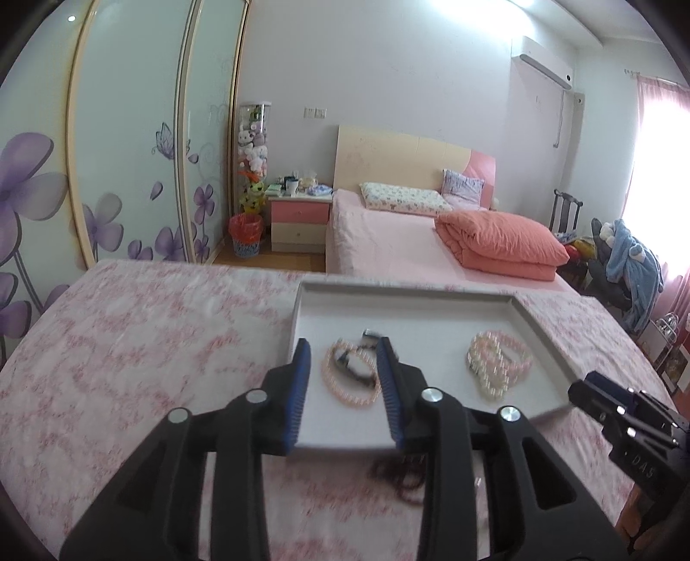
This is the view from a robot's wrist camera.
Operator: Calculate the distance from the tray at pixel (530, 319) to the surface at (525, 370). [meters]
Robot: 0.091 m
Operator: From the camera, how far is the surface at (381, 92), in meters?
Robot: 1.772 m
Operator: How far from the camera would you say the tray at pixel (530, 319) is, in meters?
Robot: 0.317 m
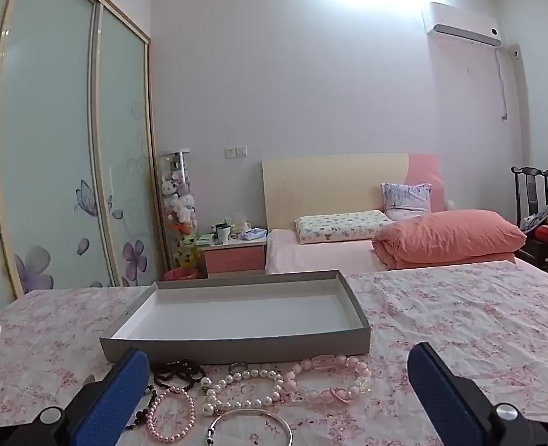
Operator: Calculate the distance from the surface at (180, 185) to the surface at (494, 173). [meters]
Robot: 2.838 m
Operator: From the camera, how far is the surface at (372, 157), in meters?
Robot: 2.392 m
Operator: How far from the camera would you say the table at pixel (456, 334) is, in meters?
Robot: 0.328 m
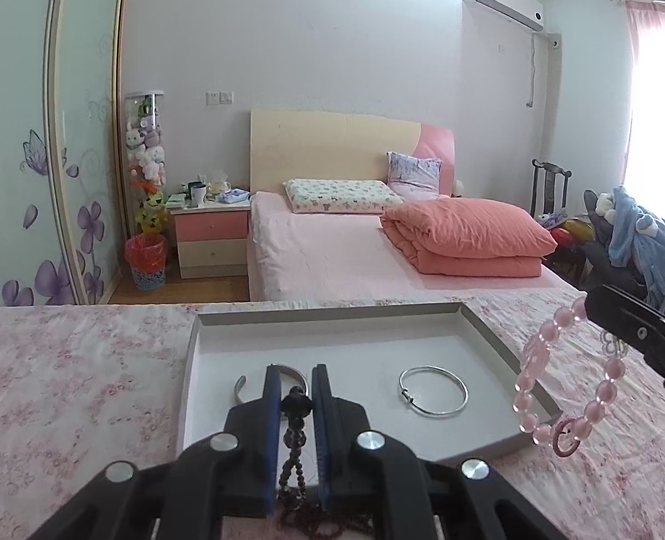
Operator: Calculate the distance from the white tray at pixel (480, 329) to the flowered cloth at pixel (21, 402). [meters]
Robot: 0.524 m
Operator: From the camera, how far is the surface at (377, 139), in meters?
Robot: 2.241 m
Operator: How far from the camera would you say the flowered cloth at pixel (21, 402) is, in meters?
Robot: 0.213 m
